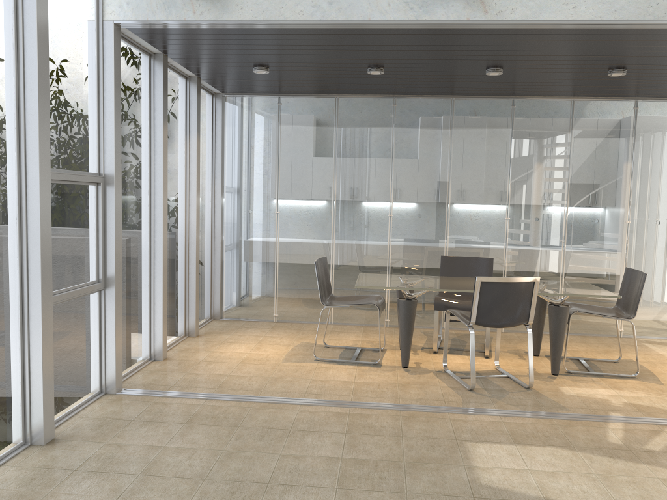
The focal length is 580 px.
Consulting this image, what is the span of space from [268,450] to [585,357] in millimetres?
3669

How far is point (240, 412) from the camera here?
3994mm

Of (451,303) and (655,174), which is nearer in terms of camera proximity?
(451,303)

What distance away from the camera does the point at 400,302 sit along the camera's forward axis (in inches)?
201

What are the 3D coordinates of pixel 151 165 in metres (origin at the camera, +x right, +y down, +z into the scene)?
(-1.59, -0.74, 5.05)

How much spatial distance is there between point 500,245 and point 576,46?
2.70 meters

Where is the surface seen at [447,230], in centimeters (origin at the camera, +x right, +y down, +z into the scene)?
(132, -22, 673)

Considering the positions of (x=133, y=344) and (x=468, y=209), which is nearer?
(x=133, y=344)

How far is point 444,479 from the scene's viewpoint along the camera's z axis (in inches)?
122

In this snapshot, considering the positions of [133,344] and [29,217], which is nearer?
[29,217]

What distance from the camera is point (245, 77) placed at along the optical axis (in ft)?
19.1

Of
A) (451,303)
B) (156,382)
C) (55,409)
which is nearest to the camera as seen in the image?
(55,409)

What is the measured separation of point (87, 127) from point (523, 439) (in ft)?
11.7

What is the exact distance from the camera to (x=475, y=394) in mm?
4493

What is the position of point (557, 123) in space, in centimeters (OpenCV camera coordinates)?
(253, -143, 651)

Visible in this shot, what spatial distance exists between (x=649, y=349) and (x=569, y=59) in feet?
10.6

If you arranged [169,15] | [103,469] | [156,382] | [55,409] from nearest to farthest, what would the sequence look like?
[103,469] < [55,409] < [169,15] < [156,382]

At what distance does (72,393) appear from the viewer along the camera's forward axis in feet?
12.8

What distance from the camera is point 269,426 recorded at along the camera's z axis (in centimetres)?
377

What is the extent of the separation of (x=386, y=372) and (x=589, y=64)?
10.4 feet

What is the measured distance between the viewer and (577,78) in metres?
5.48

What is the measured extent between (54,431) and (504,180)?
5130mm

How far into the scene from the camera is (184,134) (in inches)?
232
